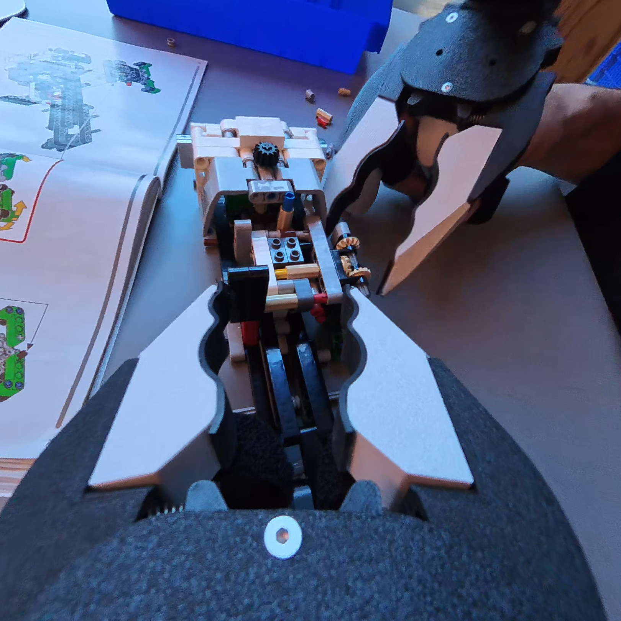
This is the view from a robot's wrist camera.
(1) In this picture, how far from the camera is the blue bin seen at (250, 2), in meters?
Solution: around 0.310 meters
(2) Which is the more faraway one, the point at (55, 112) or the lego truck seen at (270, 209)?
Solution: the point at (55, 112)
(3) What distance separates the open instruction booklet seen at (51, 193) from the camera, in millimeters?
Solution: around 171 millimeters
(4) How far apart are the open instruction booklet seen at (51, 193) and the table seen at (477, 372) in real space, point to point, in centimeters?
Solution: around 28.2 centimeters
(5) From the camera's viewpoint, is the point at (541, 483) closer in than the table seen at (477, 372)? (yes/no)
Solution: yes
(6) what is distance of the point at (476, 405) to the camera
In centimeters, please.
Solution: around 8.0 centimeters
